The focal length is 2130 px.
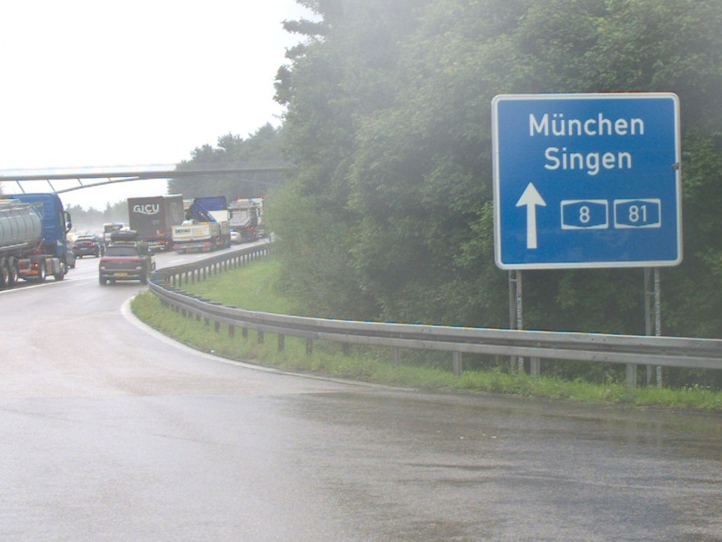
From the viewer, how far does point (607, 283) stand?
109 feet

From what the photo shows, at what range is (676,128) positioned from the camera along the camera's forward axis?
92.8 ft

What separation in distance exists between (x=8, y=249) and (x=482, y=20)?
47049 mm

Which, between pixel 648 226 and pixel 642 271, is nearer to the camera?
pixel 648 226

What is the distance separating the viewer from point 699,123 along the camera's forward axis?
105ft

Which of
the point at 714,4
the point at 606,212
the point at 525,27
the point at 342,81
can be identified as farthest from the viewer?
the point at 342,81

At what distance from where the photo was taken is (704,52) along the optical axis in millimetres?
31602

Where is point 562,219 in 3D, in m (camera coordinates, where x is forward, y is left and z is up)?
(28.06, -2.65, 0.67)

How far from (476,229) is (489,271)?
0.97m

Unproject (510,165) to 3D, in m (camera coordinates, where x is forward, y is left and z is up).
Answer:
(33.67, -2.35, 1.65)

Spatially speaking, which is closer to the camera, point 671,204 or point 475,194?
point 671,204

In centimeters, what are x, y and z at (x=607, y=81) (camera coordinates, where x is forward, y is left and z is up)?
(3237, -372, 285)

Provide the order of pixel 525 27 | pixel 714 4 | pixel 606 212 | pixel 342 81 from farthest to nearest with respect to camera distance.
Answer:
pixel 342 81 > pixel 525 27 > pixel 714 4 > pixel 606 212

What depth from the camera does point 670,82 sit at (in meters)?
32.3

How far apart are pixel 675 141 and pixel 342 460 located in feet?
40.9

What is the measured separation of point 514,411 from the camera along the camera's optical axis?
2556 cm

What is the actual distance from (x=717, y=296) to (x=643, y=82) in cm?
336

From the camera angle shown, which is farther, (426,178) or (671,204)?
(426,178)

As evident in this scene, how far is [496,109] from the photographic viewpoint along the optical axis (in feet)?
109

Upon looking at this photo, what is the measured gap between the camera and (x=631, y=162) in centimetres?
2822

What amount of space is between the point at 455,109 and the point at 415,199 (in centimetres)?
172

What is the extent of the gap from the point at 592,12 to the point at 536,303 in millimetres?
4596

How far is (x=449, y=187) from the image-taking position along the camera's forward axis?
34.0 meters
